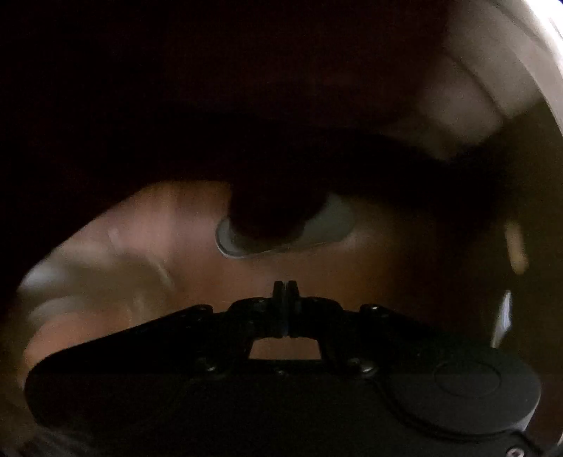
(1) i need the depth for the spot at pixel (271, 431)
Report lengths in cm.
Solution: 3.8
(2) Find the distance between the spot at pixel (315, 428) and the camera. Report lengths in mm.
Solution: 38
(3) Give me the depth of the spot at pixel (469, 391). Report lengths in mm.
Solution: 40
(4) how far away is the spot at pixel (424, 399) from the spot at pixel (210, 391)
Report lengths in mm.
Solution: 47
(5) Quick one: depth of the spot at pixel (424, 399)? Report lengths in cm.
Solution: 4.2
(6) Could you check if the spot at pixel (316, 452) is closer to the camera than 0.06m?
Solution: Yes
